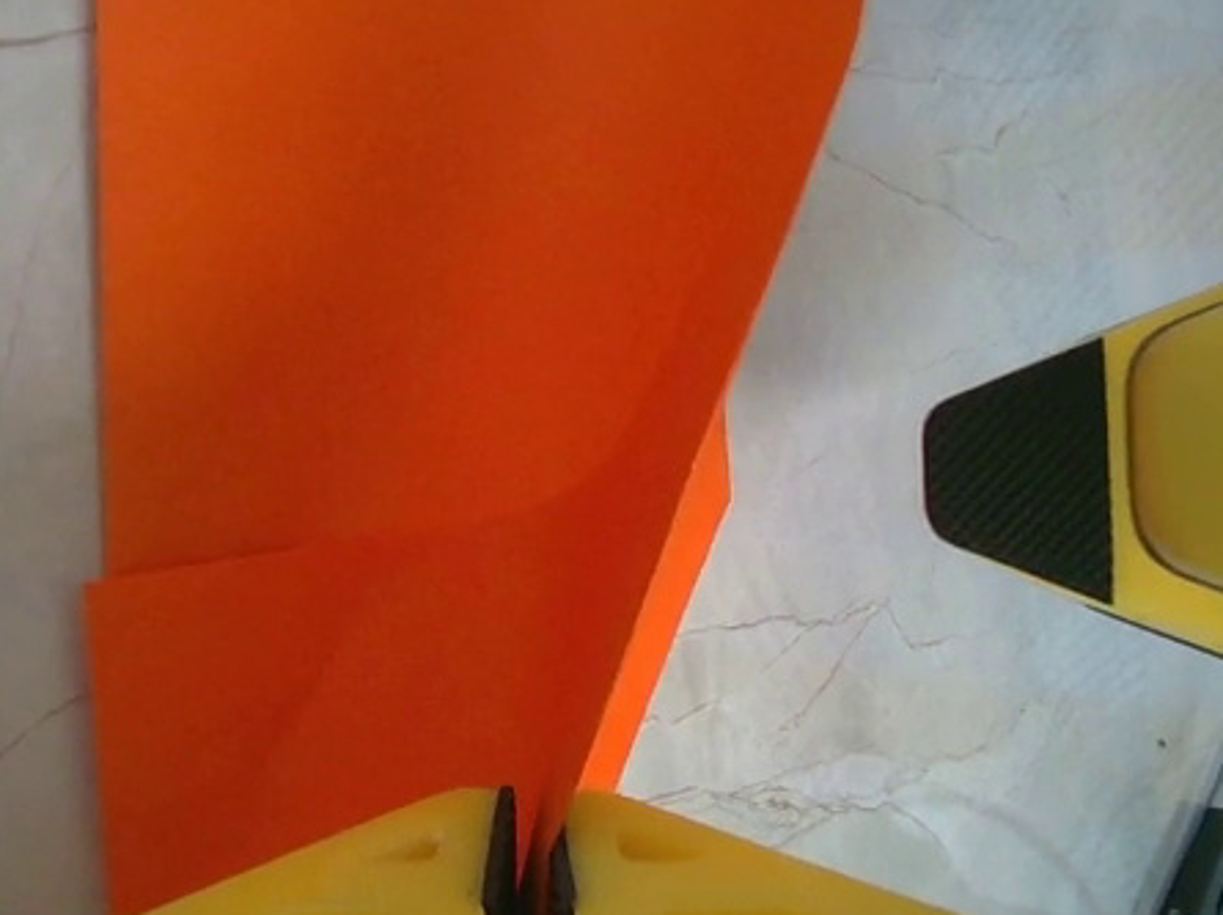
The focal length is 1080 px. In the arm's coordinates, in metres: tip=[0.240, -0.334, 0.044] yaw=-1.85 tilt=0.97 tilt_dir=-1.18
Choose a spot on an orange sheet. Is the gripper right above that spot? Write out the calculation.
Orange sheet: at (471, 61)
Spot straight below the gripper: (343, 800)
Error right in the image ~ 0.015 m
Error up in the image ~ 0.082 m
Image right, in the arm's axes = (cos(yaw), sin(yaw)) = (cos(-1.85), sin(-1.85)) = (-0.276, -0.961)
Image up, in the arm's axes = (-sin(yaw), cos(yaw)) = (0.961, -0.276)
Move = error right * image right + error up * image up = 0.015 * (-0.276, -0.961) + 0.082 * (0.961, -0.276) = (0.075, -0.037) m
New position = tip + move = (0.240, -0.334) + (0.075, -0.037) = (0.315, -0.371) m
Length of the move = sqrt(0.075**2 + (-0.037)**2) = 0.084 m
Lined up (within 0.02 m)? 0.084 >= 0.02, so no
